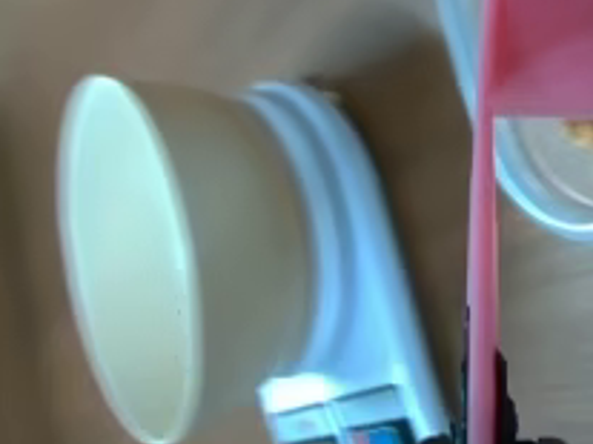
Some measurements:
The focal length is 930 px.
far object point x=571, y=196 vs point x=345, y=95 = point x=345, y=95
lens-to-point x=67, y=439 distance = 1.094 m
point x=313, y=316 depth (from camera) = 0.423 m
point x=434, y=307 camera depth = 0.411 m
